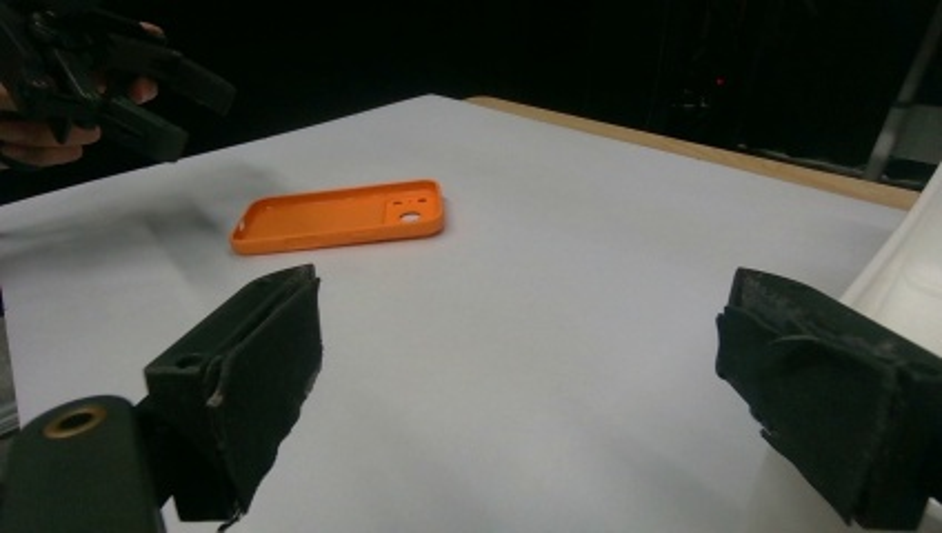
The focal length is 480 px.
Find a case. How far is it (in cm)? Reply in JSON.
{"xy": [338, 218], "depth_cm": 37.5}
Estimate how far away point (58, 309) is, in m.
0.299
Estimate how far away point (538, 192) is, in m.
0.404
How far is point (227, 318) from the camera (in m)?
0.071
